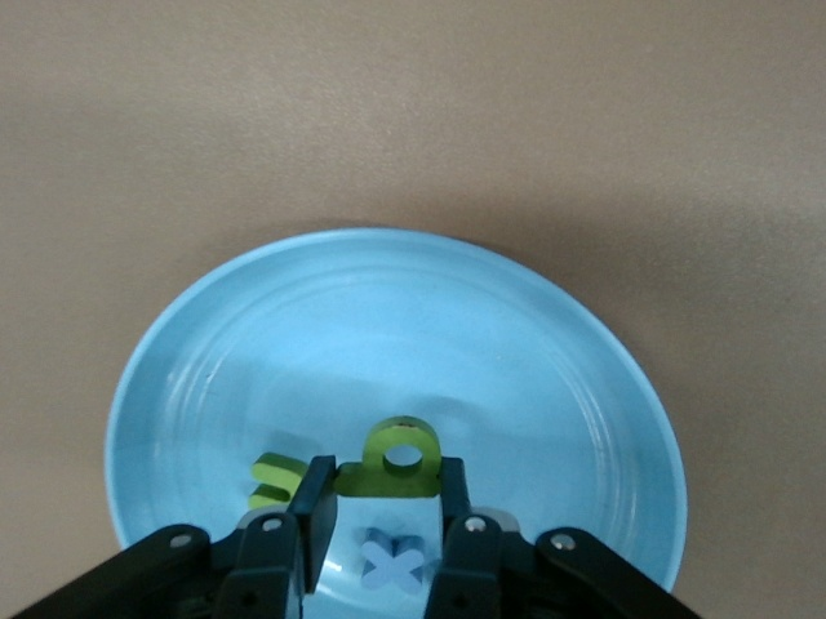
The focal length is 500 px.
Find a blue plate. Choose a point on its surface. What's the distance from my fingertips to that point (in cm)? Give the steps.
Where the fingertips would meet: pixel (385, 504), depth ~ 16.4 cm
Blue plate: pixel (319, 335), depth ~ 18.1 cm
Ahead = object depth - fingertip depth = 18.1 - 16.4 = 1.7 cm
Right of the fingertips ~ -2.5 cm
Down from the fingertips ~ -5.5 cm
Total distance = sqrt(ahead**2 + right**2 + down**2) = sqrt(1.7**2 + (-2.5)**2 + (-5.5)**2) = 6.3 cm
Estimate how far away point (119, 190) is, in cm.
18.0
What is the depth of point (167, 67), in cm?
16.8
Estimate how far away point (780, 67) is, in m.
0.15
